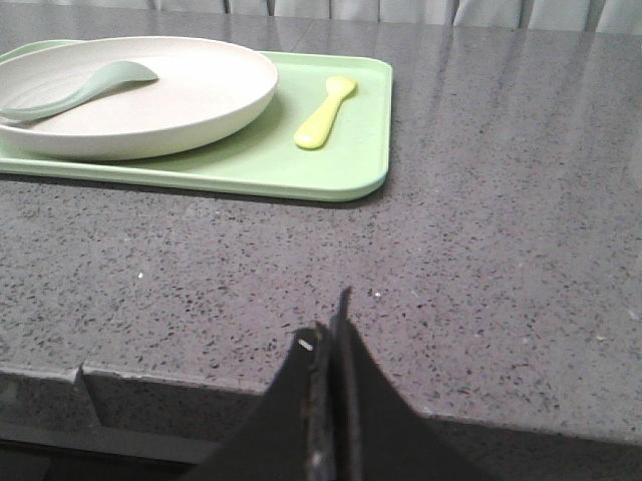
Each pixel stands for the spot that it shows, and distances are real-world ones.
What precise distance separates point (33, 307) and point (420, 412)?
17.3 centimetres

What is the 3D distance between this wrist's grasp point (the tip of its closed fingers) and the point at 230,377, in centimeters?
8.9

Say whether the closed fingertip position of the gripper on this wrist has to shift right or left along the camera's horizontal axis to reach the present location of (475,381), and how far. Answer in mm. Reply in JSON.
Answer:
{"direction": "right", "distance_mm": 59}

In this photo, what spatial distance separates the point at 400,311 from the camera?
0.740 feet

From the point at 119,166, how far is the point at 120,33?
410 mm

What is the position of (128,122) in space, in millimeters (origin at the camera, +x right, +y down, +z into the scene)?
(-145, -81, 381)

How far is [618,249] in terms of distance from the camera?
268mm

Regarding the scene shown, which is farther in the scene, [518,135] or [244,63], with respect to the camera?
[244,63]

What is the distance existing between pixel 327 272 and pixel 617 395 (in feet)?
0.428

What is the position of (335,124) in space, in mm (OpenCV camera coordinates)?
(14, -83, 393)

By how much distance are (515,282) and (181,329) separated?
0.160 m

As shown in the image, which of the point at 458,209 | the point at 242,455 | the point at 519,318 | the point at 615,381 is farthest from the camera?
the point at 458,209

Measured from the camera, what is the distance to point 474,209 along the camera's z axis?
0.976ft

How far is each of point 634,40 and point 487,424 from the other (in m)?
0.664

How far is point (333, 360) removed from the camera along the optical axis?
96 millimetres

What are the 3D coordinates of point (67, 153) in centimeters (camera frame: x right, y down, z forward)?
(-15.2, -4.6, 30.4)

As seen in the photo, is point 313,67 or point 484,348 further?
point 313,67

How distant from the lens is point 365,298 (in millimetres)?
232

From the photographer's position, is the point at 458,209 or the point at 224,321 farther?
the point at 458,209

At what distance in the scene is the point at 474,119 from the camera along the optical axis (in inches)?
16.25

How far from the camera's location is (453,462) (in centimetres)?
6.4

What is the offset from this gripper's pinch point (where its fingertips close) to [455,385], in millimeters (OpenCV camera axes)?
(51, 29, 77)

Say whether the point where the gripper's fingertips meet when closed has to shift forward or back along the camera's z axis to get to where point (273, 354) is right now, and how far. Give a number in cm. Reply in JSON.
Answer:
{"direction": "forward", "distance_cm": 8.7}

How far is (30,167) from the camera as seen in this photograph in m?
0.307

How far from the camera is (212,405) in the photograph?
0.641 feet

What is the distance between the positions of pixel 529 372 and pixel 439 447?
15.0 centimetres

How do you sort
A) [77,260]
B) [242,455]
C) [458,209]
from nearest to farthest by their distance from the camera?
[242,455] < [77,260] < [458,209]
